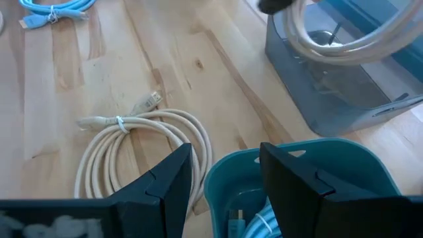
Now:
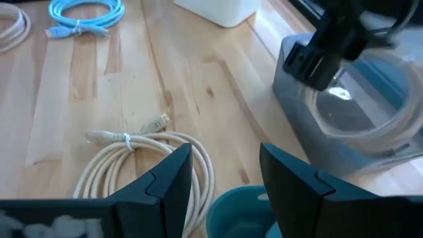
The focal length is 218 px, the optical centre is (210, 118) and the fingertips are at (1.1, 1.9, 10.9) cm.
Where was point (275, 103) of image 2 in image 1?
[267, 67]
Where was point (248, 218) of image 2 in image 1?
[247, 182]
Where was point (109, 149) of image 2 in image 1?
[104, 133]
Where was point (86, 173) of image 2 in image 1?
[85, 160]
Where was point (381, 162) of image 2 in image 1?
[377, 111]
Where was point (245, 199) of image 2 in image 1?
[243, 163]
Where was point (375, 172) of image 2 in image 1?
[375, 124]
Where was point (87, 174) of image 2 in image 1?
[86, 161]
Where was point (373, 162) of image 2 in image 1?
[370, 112]
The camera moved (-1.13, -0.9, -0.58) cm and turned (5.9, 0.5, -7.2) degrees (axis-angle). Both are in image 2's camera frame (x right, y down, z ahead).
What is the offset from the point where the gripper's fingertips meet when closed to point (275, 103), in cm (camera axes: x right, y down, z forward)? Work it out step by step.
Match in image 1: (267, 67)
Lens distortion: small
Corrected for the turn = (267, 67) rotated by (-5.9, -0.5, 7.2) degrees = (268, 97)
Disparity in x = 268 - 275 = -7 px, too small to triangulate
Estimated depth ≈ 34.2 cm
Right of the camera = (x - centre x) · depth / focal length = (275 - 210) · 34.2 / 218 = 10.2 cm
Down from the camera = (y - centre y) · depth / focal length = (103 - 118) · 34.2 / 218 = -2.4 cm
Offset = (right, down, depth) - fingertips = (10.2, -2.4, 34.2) - (1.1, 1.9, 10.9) = (9.1, -4.3, 23.3) cm
Is that point where the fingertips would close? no
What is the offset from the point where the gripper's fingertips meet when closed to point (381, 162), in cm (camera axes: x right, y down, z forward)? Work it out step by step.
Match in image 1: (377, 111)
Lens distortion: small
Corrected for the turn = (377, 111) rotated by (-5.9, -0.5, 7.2) degrees = (373, 154)
Disparity in x = 373 - 381 = -8 px, too small to triangulate
Estimated depth ≈ 20.6 cm
Right of the camera ≈ 16.4 cm
Down from the camera ≈ 4.2 cm
Offset = (right, down, depth) - fingertips = (16.4, 4.2, 20.6) - (1.1, 1.9, 10.9) = (15.3, 2.3, 9.7) cm
Is that point where the fingertips would close? no
